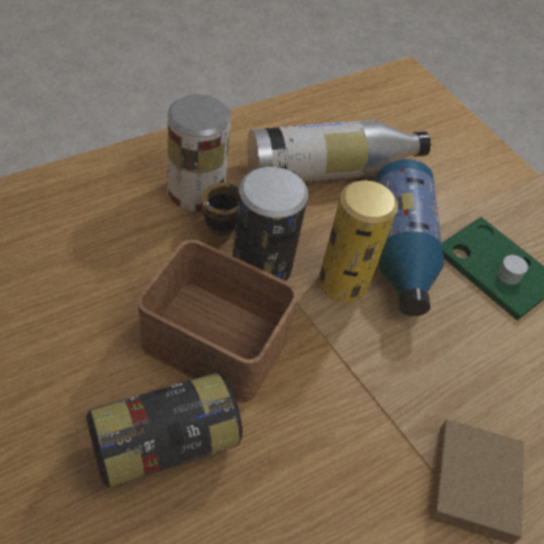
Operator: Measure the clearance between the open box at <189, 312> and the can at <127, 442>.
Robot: 0.2 in
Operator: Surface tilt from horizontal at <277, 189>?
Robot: 0 deg
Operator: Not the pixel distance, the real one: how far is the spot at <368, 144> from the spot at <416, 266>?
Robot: 6.9 in
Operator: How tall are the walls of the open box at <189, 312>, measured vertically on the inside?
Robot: 2.7 in
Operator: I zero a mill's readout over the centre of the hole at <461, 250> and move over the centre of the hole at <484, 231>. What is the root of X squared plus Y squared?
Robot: 1.7 in
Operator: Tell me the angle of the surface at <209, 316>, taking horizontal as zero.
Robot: 0 deg
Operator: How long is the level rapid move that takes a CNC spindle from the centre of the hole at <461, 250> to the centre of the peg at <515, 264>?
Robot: 2.2 in
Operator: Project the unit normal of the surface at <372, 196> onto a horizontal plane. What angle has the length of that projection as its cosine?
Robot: 90 deg
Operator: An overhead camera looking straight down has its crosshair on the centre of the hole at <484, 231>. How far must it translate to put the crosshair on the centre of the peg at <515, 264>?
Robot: 2.5 in
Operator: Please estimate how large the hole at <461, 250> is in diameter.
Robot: 0.8 in
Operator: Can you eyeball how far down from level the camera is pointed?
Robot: 52 deg
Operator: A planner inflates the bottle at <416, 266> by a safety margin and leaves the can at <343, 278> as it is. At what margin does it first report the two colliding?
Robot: 0.3 in
